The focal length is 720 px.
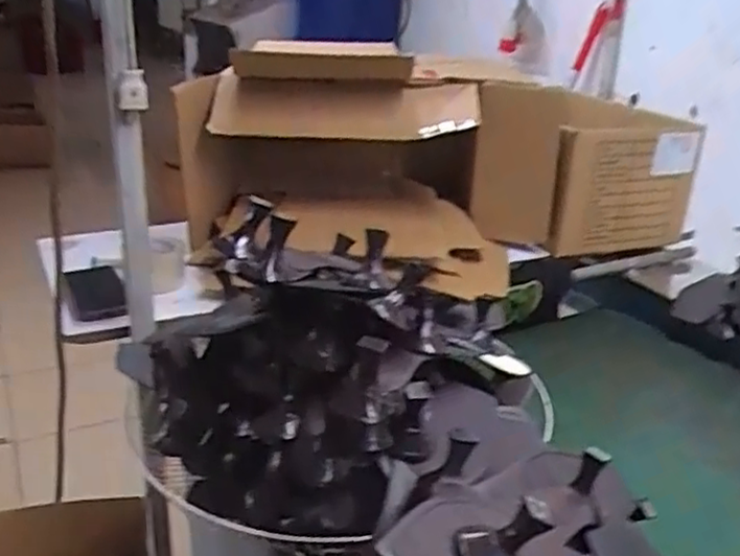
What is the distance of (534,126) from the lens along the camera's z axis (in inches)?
46.73

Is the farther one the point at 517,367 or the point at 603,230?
the point at 603,230

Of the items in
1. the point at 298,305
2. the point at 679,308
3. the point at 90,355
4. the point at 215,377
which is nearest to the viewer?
the point at 298,305

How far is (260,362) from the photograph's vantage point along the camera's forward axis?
25.55 inches

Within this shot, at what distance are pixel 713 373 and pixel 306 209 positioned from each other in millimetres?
692

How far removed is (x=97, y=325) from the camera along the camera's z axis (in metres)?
0.95

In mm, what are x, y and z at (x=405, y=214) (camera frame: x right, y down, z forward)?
(61, -111, 1263)

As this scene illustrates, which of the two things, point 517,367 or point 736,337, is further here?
point 736,337

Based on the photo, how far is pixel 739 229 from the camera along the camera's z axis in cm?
197.1

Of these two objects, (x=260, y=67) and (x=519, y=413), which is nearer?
(x=519, y=413)

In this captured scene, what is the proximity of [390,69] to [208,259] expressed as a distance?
1.336ft

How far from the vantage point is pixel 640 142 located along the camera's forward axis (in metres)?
1.23

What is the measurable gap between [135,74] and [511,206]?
660mm

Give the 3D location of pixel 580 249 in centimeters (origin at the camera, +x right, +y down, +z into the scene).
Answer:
(36.8, -5.0, 125.6)

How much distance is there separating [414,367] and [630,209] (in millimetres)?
809

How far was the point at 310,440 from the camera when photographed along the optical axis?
56.6 cm

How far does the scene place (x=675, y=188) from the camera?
1269 millimetres

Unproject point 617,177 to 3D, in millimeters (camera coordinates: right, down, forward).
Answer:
(422, -172, 1228)

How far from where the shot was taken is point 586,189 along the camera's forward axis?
122.2 cm

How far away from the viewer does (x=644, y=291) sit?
126.2 cm

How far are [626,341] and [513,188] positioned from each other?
307 mm

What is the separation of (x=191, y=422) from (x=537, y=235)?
740 millimetres

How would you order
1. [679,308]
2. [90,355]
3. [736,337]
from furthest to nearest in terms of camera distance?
1. [90,355]
2. [679,308]
3. [736,337]
